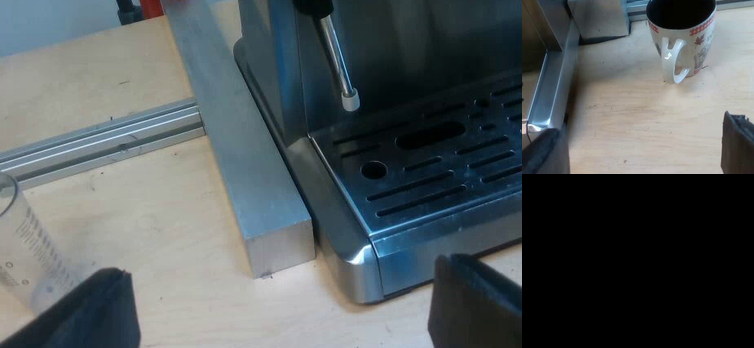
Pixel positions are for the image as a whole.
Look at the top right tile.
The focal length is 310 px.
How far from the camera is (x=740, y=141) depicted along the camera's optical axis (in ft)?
0.32

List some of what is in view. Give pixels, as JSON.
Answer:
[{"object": "mug", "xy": [681, 27]}]

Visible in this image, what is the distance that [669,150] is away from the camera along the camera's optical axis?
1.182 ft

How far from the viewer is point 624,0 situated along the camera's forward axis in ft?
1.56

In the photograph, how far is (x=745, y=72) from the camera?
0.41 metres

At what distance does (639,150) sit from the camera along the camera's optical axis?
1.207 ft

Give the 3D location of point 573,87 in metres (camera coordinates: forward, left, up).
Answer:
(0.453, 0.095, 0.000)

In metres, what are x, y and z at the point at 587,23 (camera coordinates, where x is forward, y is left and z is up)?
(0.474, 0.078, 0.098)

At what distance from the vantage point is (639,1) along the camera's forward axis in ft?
1.65

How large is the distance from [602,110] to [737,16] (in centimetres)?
25.9

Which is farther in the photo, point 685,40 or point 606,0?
point 606,0

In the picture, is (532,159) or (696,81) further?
(696,81)

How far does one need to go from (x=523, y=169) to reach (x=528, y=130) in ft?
0.93

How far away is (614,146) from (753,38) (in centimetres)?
25.5

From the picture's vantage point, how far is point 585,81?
456 mm

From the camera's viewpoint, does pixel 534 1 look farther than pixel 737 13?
No

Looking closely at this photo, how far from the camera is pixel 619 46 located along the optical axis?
1.610ft

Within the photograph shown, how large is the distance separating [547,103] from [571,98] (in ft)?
0.24
